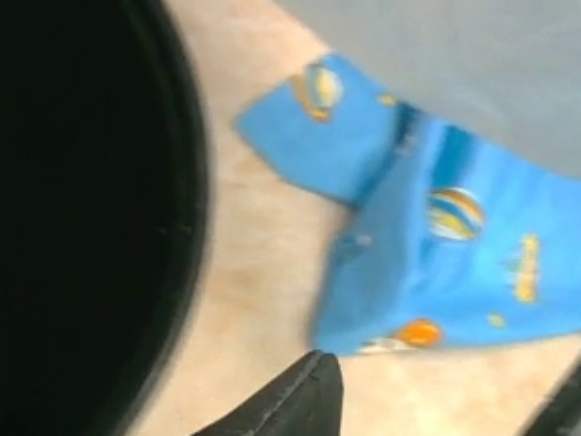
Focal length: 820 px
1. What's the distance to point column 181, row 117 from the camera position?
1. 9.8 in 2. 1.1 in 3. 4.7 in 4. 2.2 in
1
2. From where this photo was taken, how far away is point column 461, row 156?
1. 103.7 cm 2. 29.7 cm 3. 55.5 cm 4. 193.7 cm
3
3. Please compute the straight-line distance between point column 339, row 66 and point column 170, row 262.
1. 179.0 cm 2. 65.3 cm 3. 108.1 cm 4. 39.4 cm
4
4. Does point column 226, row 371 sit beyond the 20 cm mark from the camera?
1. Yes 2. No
1
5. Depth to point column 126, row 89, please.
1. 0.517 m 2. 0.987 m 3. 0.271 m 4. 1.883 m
3
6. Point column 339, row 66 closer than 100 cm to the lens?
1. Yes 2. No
1
